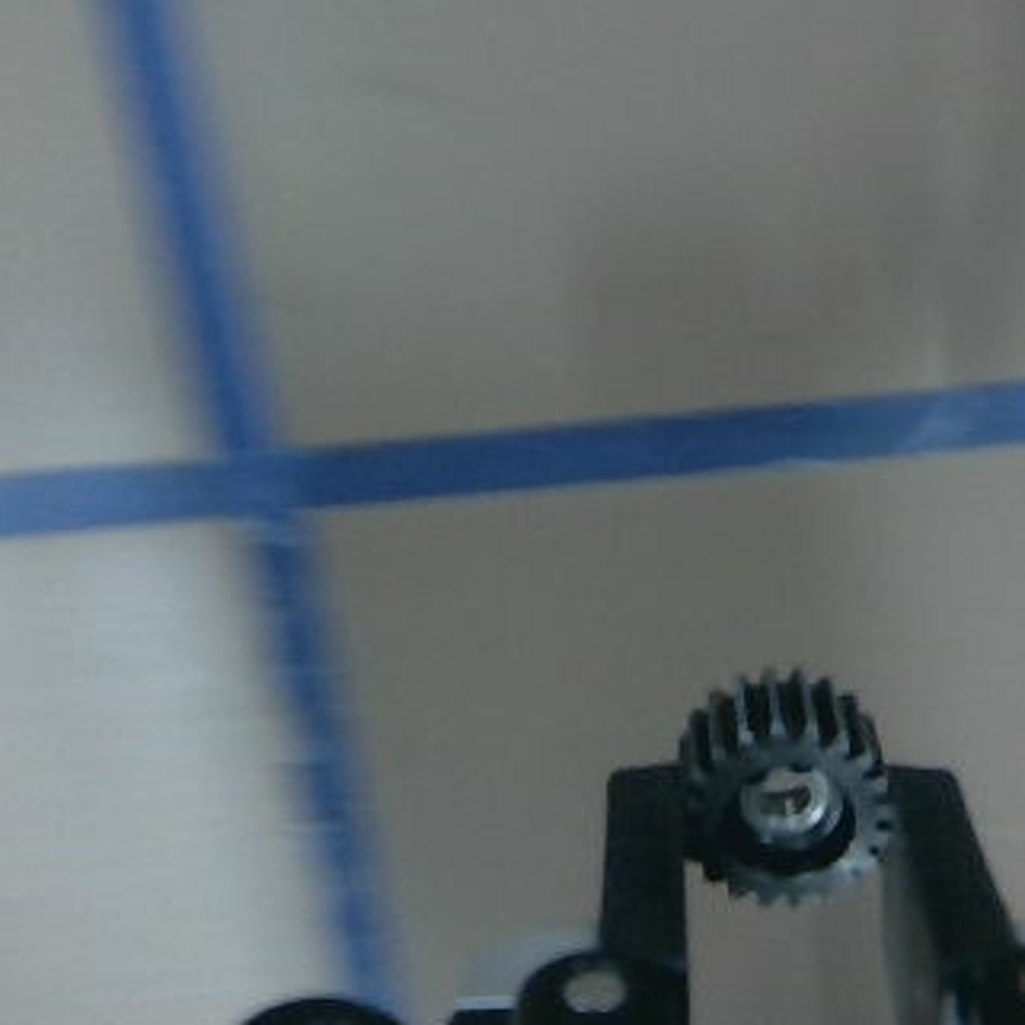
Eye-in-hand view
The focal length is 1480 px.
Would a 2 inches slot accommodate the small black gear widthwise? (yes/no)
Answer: yes
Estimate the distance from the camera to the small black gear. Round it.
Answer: 6 inches
